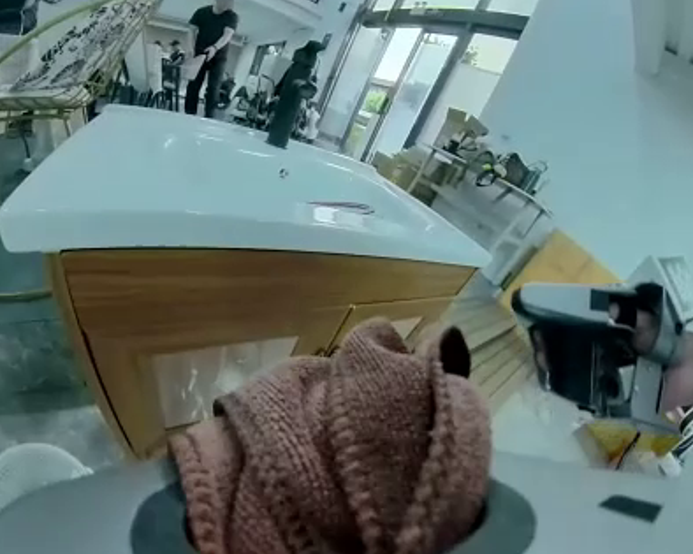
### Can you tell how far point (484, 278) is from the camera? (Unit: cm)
About 223.5 cm.

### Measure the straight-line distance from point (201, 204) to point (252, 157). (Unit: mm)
About 291 mm.

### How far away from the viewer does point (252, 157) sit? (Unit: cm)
About 40.3 cm.

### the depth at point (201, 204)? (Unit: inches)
About 6.3 in.

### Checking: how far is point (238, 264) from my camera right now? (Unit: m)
About 0.194 m.

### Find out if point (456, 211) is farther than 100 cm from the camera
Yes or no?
Yes.

